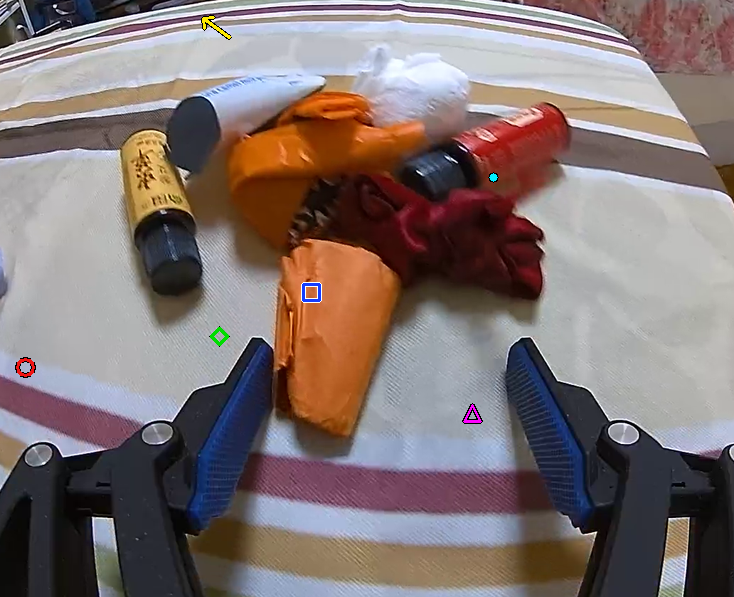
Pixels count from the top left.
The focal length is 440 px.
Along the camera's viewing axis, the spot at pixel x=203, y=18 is 0.264 m out.
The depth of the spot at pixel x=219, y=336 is 0.131 m.
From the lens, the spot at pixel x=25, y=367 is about 0.123 m away.
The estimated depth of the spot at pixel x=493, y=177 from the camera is 0.146 m.
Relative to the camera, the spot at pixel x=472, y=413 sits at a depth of 0.117 m.
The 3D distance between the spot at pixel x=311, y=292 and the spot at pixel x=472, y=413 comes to 0.055 m.
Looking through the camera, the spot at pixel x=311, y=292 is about 0.114 m away.
